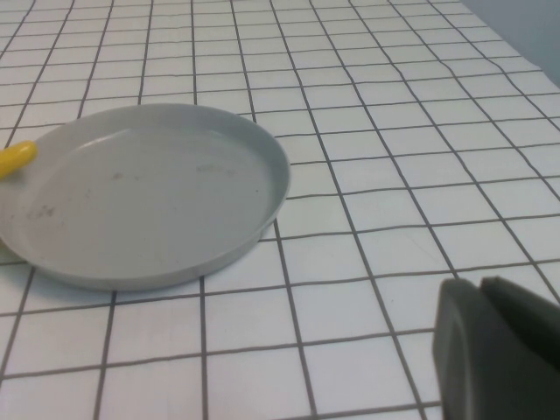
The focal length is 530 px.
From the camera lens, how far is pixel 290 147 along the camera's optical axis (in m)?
0.421

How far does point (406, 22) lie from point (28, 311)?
51.5 cm

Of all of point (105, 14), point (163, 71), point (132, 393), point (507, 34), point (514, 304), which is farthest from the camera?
point (507, 34)

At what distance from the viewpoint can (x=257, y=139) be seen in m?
0.406

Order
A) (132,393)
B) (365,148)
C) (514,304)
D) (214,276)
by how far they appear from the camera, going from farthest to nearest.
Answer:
(365,148) → (214,276) → (132,393) → (514,304)

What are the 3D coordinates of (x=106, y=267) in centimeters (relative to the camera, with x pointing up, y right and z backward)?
(-2.7, -10.2, -31.8)

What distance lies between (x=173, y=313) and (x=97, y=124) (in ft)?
0.650

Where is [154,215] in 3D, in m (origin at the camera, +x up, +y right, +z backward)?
(0.004, -0.083, -0.354)

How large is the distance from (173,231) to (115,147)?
11.6 cm

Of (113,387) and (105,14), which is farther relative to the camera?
(105,14)

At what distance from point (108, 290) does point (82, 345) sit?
0.037 metres

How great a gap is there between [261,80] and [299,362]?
31.8cm

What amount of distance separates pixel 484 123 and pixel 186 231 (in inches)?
10.59

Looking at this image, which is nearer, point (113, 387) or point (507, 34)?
point (113, 387)

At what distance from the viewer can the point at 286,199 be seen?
0.371 meters

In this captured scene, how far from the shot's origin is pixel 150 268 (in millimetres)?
317

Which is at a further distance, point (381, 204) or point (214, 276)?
point (381, 204)

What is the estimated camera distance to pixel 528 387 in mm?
73

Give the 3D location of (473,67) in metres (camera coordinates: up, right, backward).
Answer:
(0.152, 0.193, -0.528)

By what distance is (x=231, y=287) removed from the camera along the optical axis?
0.308m

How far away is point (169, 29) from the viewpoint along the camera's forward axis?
23.85 inches

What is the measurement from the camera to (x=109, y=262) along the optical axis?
0.321 m

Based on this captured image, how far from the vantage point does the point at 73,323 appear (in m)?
0.289
